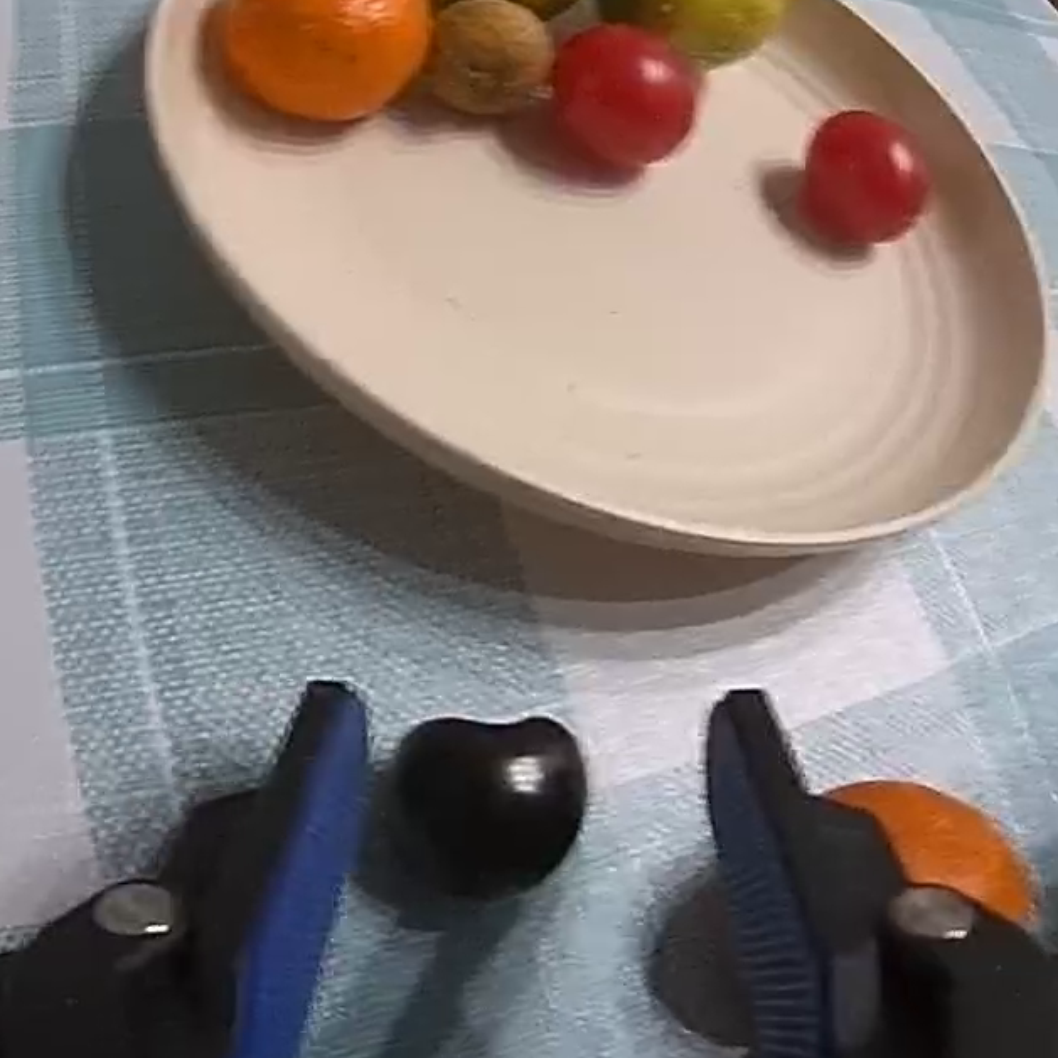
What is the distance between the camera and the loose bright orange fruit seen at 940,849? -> 4.9 inches.
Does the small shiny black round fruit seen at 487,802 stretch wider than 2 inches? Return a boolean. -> False
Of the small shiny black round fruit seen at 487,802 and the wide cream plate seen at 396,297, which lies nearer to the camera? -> The small shiny black round fruit.
